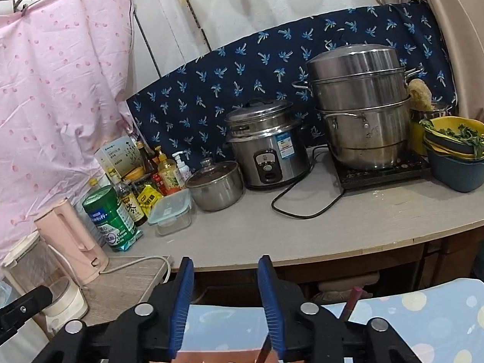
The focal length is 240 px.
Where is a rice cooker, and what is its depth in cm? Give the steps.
Position in the image: (267, 147)
Edges: (257, 103), (276, 187)
Size in the image = sqrt((276 - 257)**2 + (187 - 103)**2) = 86 px
Physical size ~ 26.8 cm
Distance from the camera = focal length * physical size / size in the image = 240 * 26.8 / 86 = 74.8 cm
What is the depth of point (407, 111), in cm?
45.1
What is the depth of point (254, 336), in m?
0.374
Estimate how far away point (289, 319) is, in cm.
7.3
